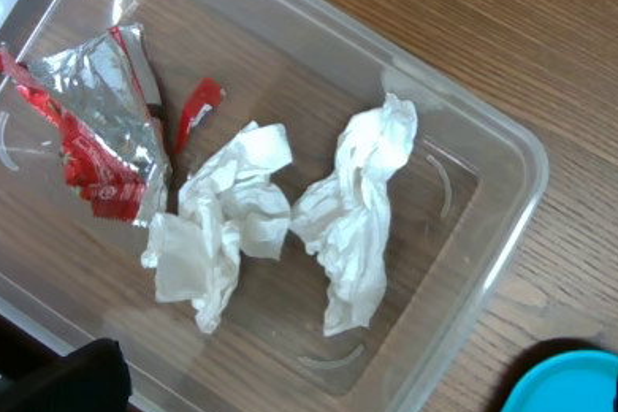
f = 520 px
The foil wrapper has a depth from the camera of 12.3in.
For the fingers to line up with the foil wrapper, the hand should shift 6.8in left.
